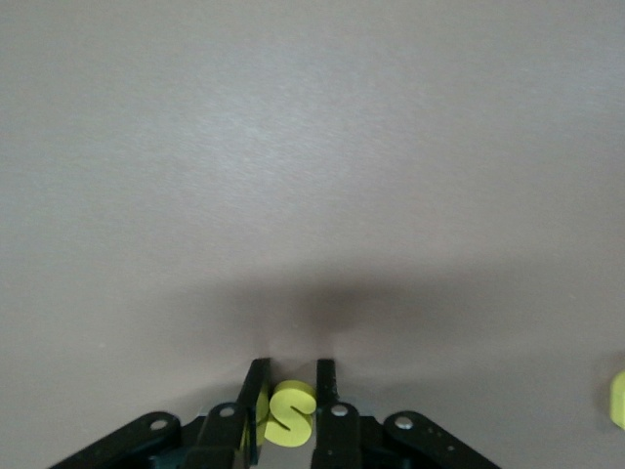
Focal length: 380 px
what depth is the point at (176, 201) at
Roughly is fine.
It's 6 inches away.
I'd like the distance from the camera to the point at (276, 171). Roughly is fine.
Estimated at 6 inches.
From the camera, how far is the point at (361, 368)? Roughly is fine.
Roughly 6 inches from the viewpoint.
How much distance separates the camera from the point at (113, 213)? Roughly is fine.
About 6 inches.
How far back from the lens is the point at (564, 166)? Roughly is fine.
Its depth is about 6 inches.
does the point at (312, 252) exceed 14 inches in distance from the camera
no
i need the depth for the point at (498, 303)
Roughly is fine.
That's 6 inches.
